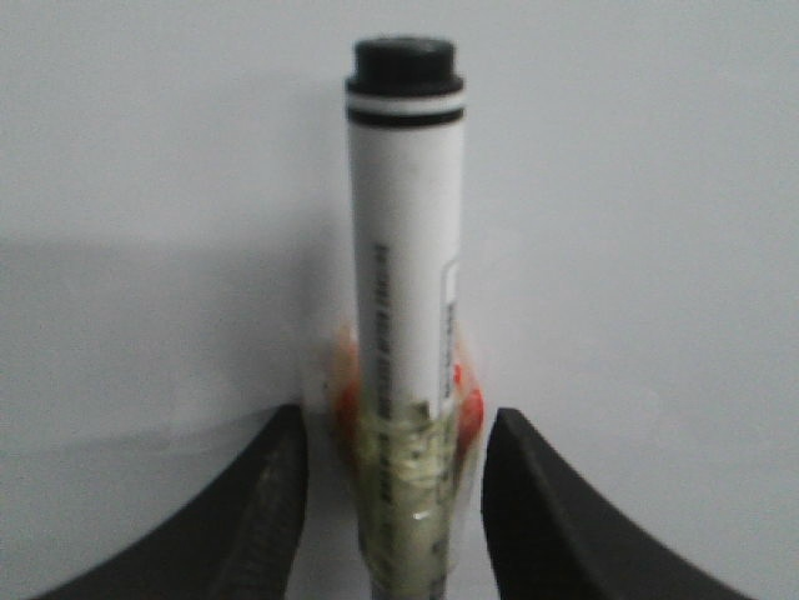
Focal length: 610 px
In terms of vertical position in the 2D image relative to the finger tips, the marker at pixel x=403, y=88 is further up.
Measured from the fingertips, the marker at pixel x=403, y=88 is 6.9 centimeters away.
